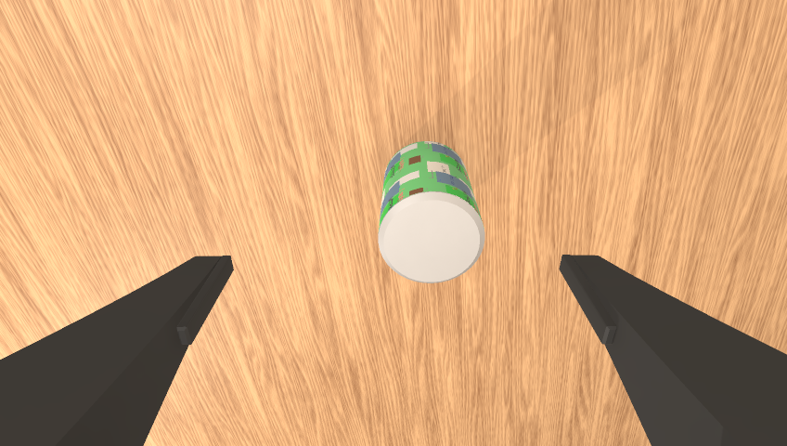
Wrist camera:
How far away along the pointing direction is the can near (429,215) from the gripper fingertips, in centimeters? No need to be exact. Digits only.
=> 17
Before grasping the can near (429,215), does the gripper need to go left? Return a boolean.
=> False
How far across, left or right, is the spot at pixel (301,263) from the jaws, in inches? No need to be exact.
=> left: 4
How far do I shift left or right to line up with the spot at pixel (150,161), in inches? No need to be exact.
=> left: 9
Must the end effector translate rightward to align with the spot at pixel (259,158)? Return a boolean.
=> False
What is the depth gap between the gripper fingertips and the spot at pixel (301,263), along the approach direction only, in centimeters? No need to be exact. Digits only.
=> 28
